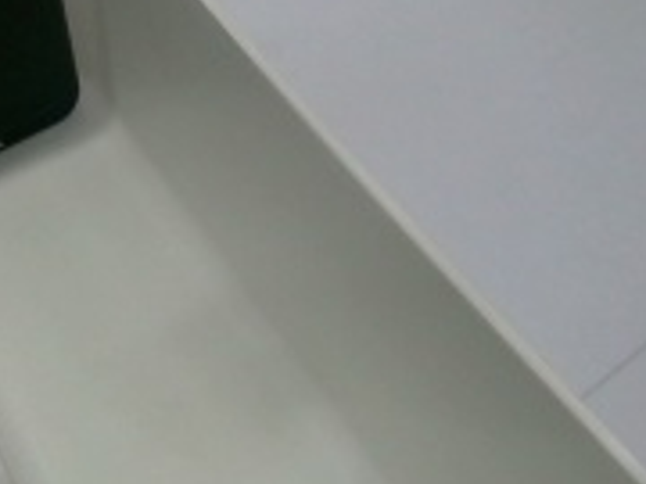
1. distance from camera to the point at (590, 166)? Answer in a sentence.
From where the picture was taken, the point at (590, 166) is about 31.5 cm away.
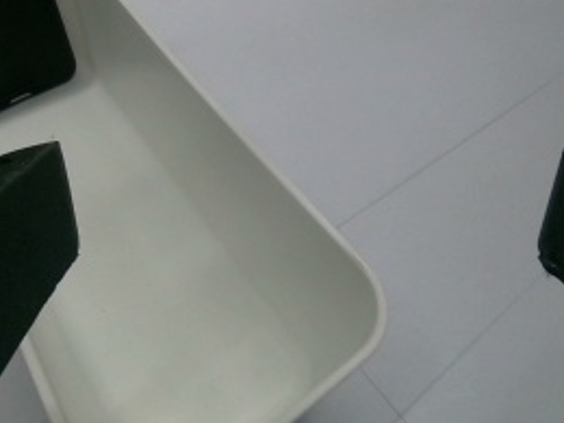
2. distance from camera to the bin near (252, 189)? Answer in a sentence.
From where the picture was taken, the bin near (252, 189) is about 18.8 cm away.
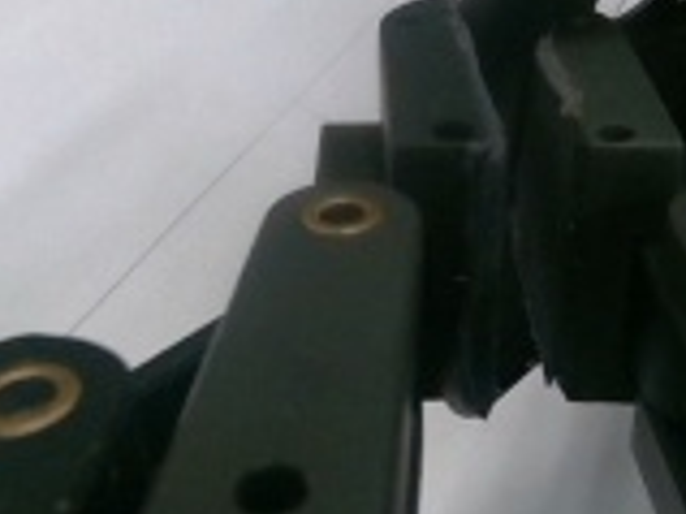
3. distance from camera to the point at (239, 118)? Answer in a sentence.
From where the picture was taken, the point at (239, 118) is about 35.1 cm away.
